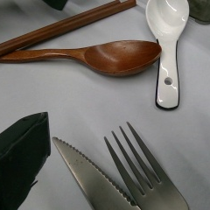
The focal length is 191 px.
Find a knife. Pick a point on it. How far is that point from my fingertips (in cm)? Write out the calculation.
Where the fingertips would meet: pixel (132, 116), depth ~ 11.2 cm
Knife: pixel (90, 174), depth ~ 11.5 cm
Forward = object depth - fingertip depth = 11.5 - 11.2 = 0.3 cm
Right of the fingertips ~ -2.5 cm
Down from the fingertips ~ 3.6 cm
Straight-line distance = sqrt(forward**2 + right**2 + down**2) = sqrt(0.3**2 + (-2.5)**2 + 3.6**2) = 4.4 cm
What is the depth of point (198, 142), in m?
0.123
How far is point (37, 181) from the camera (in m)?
0.117
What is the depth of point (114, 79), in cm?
16.0
